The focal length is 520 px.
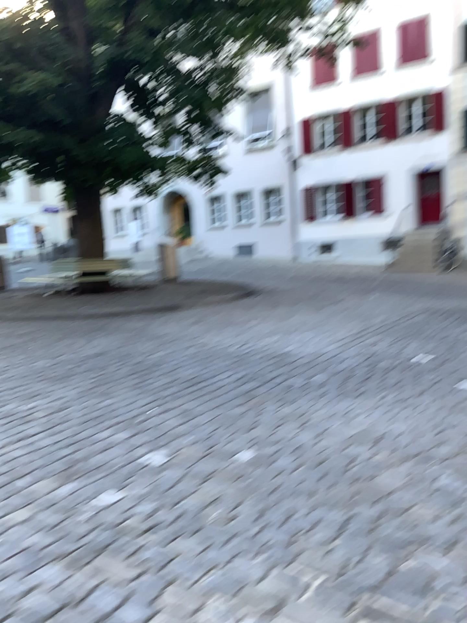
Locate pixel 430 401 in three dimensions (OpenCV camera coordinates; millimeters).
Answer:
(1485, 726, 3889)

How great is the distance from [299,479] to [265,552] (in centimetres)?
66

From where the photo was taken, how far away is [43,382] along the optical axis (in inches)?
180

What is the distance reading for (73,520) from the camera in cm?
237

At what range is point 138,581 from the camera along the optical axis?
193 centimetres

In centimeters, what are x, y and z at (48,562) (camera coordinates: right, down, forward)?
(-73, 103, 207)

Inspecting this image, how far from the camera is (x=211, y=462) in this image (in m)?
2.93

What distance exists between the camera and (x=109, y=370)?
493cm

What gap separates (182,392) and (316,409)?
3.74ft

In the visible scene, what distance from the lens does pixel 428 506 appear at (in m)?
2.45

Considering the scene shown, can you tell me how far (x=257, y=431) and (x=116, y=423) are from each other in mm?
987

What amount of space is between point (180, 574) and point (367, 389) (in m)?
2.60

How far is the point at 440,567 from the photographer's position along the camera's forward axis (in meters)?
1.99

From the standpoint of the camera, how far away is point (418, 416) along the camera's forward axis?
361 centimetres

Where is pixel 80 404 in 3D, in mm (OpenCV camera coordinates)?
(-1180, 770, 4020)

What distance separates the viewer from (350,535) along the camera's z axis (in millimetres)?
2207

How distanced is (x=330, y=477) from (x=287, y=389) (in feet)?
5.16

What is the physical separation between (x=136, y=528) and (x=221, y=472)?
0.64 meters
